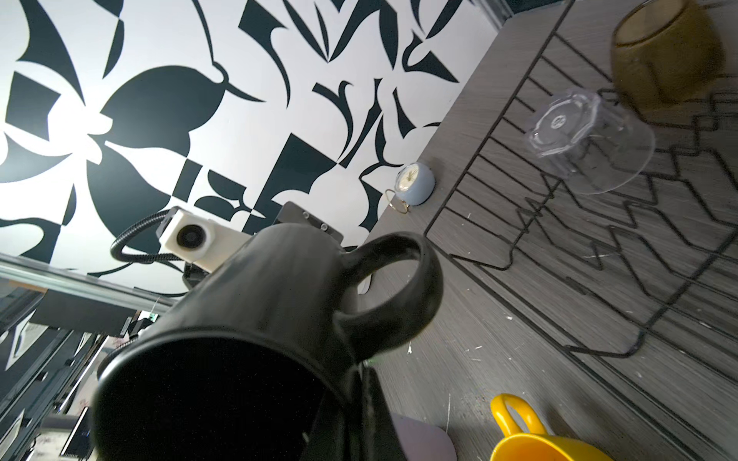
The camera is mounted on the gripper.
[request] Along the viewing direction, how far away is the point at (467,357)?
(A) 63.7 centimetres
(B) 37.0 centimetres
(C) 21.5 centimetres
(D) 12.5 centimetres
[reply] B
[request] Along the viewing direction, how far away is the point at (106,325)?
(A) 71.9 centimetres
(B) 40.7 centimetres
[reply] A
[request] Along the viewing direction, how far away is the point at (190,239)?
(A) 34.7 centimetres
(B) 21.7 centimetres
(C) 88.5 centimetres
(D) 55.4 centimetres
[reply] B
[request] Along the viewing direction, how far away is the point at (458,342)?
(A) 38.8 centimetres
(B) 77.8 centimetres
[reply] A
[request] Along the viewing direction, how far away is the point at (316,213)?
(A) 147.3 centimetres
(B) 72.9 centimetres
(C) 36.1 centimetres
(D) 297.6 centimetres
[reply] B
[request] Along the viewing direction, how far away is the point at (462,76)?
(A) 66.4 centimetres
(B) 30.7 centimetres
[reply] A
